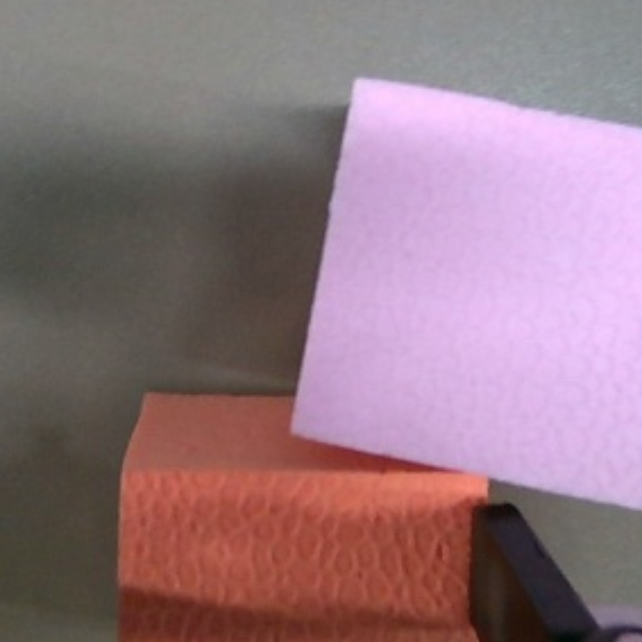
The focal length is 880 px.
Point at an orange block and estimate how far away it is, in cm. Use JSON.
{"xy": [293, 572], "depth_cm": 14.2}
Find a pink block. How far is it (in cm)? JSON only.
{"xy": [520, 255], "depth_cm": 13.8}
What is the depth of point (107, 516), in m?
0.205
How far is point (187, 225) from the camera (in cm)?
20.3
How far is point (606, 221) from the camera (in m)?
0.137
